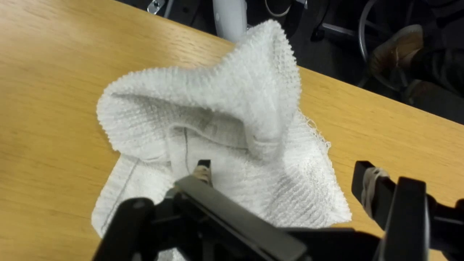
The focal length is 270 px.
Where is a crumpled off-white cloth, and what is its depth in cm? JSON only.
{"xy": [235, 167], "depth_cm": 20.6}
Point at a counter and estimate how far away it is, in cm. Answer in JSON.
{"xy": [54, 109], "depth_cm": 21.2}
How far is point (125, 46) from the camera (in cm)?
22.8
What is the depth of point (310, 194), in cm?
22.1
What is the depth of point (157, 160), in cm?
21.0
